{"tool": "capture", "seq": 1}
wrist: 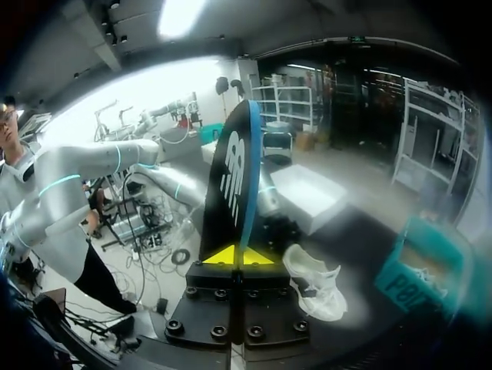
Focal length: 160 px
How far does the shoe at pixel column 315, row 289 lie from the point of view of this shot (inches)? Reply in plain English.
About 13.3 inches.
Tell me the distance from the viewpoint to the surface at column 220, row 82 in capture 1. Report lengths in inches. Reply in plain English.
153.8 inches.
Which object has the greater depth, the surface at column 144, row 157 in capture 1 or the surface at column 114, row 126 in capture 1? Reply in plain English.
The farther one is the surface at column 114, row 126 in capture 1.
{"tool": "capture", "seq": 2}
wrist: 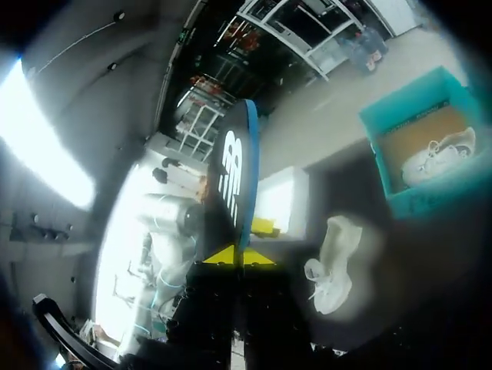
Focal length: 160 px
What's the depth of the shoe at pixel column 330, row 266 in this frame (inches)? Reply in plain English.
The camera is 12.8 inches from the shoe at pixel column 330, row 266.
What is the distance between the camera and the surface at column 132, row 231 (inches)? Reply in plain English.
Its depth is about 138.4 inches.
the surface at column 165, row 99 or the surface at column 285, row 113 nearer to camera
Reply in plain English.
Pretty sure it's the surface at column 285, row 113.
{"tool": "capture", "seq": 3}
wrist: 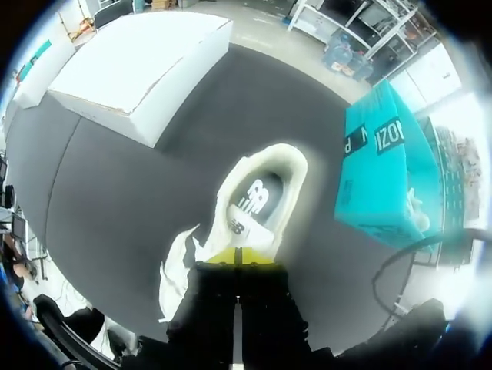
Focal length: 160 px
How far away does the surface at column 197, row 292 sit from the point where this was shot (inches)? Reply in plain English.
About 2.6 inches from the camera.
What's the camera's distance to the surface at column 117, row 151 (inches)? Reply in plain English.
Maybe 8.7 inches.
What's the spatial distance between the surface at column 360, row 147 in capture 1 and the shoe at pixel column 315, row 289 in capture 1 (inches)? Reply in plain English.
I'd say 169.8 inches.
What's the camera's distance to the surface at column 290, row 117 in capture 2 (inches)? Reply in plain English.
102.3 inches, roughly.
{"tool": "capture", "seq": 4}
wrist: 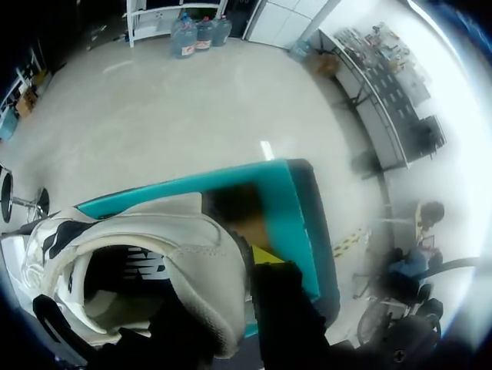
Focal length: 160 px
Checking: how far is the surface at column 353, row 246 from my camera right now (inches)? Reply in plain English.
Around 58.2 inches.
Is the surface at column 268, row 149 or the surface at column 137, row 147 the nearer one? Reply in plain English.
The surface at column 137, row 147, I think.
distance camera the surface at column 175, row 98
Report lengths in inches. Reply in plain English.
The camera is 48.1 inches from the surface at column 175, row 98.
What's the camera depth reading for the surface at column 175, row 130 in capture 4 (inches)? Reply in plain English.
I'd estimate 45.8 inches.
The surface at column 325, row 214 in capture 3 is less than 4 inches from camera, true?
No
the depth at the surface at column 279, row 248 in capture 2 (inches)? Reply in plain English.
25.4 inches from the camera.
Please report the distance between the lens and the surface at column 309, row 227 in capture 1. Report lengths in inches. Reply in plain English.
Depth: 22.6 inches.
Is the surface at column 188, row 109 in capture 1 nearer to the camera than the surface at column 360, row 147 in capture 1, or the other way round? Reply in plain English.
That's the surface at column 188, row 109 in capture 1.
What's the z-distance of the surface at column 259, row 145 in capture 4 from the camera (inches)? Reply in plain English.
The surface at column 259, row 145 in capture 4 sits about 53.6 inches away.
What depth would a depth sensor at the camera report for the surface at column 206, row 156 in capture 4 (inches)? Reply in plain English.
Maybe 47.2 inches.
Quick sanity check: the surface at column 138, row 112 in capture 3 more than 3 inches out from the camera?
Yes
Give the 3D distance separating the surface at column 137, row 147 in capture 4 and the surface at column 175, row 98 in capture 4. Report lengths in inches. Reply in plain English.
About 21.8 inches.
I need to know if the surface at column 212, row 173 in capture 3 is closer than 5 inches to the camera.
No
